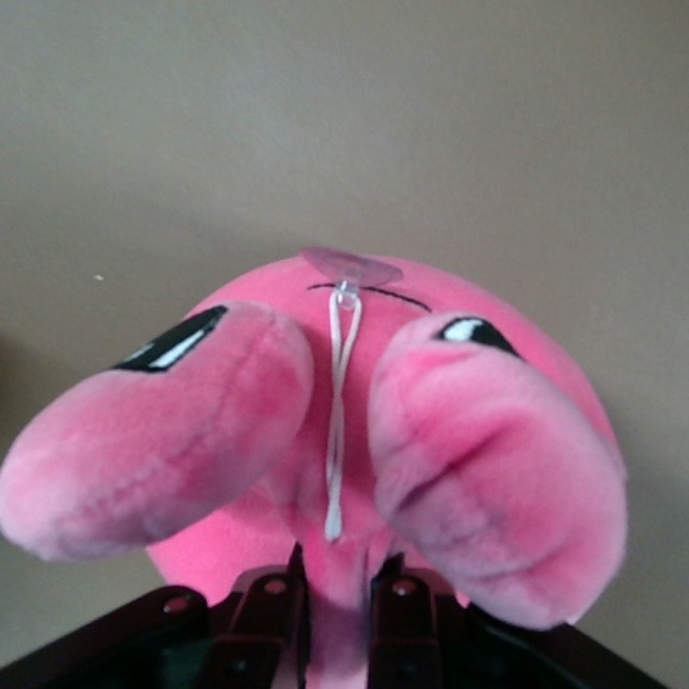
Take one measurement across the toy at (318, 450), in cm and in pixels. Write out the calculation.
True size ≈ 10.3 cm
Edge pixels: (127, 358), (603, 587)
Size in pixels = √((603 - 127)² + (587 - 358)²) = 528 px
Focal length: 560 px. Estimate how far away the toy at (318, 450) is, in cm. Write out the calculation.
Distance = focal length × true size / size in pixels = 560 × 10.3 / 528 = 10.9 cm
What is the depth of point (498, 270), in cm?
26.1
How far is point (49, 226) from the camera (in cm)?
27.8
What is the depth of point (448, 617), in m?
0.11
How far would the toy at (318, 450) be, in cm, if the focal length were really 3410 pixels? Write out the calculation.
Distance = focal length × true size / size in pixels = 3410 × 10.3 / 528 = 66.5 cm
